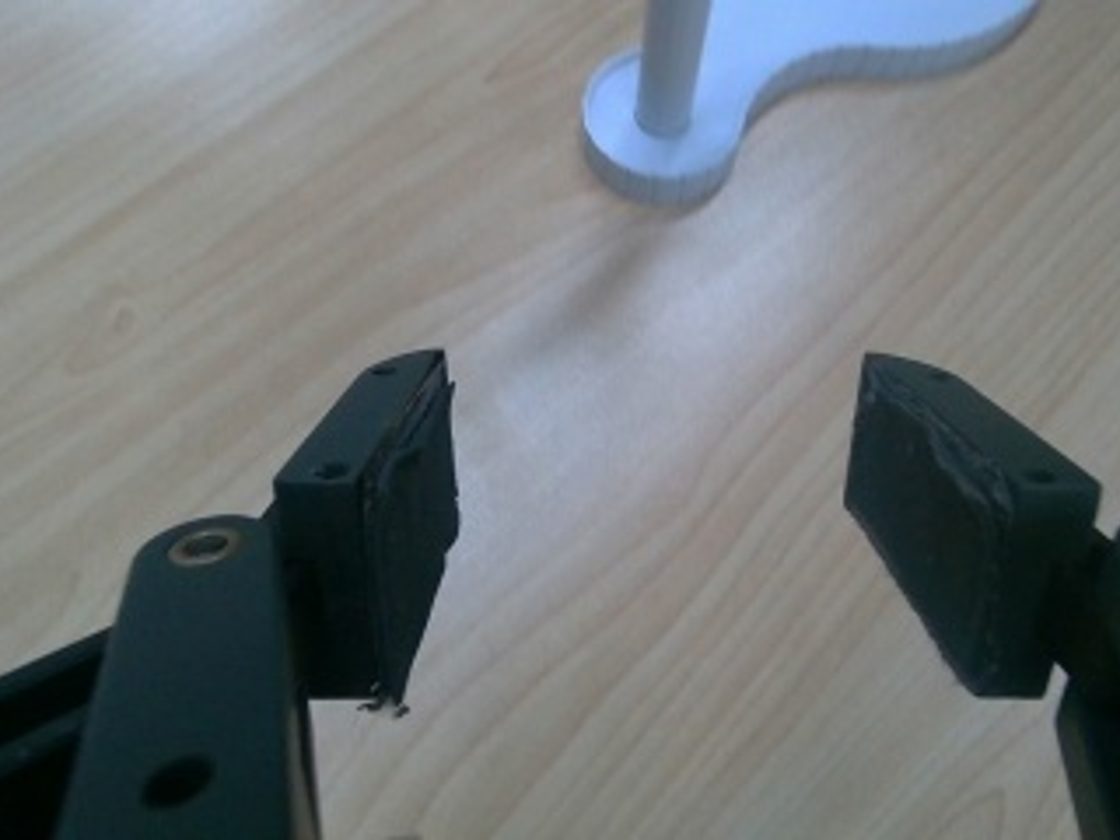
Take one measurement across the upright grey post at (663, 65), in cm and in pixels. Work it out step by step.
Physical size: about 1.8 cm
Opposite edges: (642, 62), (697, 71)
Size in pixels = sqrt((697 - 642)^2 + (71 - 62)^2) = 56 px
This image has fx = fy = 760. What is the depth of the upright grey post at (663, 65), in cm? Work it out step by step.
Distance from the camera = focal length * physical size / size in pixels = 760 * 1.8 / 56 = 24.4 cm
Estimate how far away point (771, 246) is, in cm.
27.2
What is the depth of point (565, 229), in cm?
27.1
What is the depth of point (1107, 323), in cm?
26.8
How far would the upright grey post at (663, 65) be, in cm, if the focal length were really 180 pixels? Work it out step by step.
Distance from the camera = focal length * physical size / size in pixels = 180 * 1.8 / 56 = 5.8 cm
